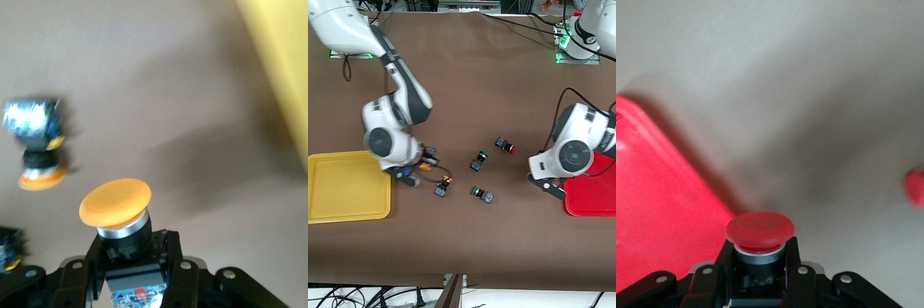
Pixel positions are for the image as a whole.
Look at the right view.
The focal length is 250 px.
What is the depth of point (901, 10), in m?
0.217
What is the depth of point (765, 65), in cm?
23.7
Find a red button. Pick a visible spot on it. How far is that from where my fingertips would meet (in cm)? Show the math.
Where the fingertips would meet: pixel (761, 251), depth: about 16.4 cm
Red button: pixel (761, 231), depth: about 13.0 cm
Ahead = object depth - fingertip depth = 13.0 - 16.4 = -3.4 cm
Right of the fingertips: about 0.2 cm
Down from the fingertips: about -2.4 cm
Distance = sqrt(ahead^2 + right^2 + down^2) = sqrt((-3.4)^2 + 0.2^2 + (-2.4)^2) = 4.2 cm
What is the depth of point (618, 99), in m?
0.225
